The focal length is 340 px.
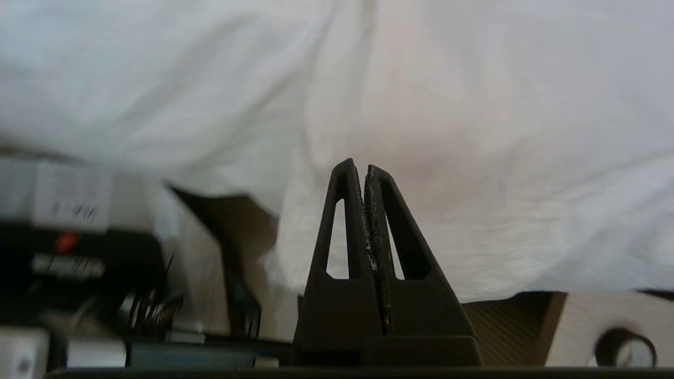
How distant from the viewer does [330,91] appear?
16.5 cm

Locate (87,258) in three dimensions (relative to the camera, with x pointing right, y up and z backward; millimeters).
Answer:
(-422, -113, -571)

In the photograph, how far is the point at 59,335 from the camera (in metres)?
0.35

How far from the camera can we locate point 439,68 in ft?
0.51

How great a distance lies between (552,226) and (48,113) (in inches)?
13.20

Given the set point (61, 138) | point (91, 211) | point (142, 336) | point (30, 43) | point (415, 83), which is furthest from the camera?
point (91, 211)

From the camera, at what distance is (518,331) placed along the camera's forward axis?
0.40 metres

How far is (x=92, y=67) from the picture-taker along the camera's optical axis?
7.80 inches

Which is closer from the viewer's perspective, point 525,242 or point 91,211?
point 525,242

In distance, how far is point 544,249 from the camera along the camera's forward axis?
0.22m

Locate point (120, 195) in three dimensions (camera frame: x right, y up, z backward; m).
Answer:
(-0.363, -0.007, -0.568)

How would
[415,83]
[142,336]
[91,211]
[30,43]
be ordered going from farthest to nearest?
[91,211]
[142,336]
[30,43]
[415,83]

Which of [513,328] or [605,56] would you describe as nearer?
[605,56]

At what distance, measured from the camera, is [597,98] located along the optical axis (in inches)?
6.68

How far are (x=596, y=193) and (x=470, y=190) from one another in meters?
0.08

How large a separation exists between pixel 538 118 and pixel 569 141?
0.96 inches

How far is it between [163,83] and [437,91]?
0.16 meters

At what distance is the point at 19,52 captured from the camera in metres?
0.20

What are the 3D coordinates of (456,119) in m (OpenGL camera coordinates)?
(0.055, 0.034, -0.160)

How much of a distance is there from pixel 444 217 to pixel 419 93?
0.07 meters

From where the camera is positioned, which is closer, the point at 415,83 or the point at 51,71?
the point at 415,83

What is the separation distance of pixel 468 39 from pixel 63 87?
0.23 metres

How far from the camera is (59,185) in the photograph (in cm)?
56.3
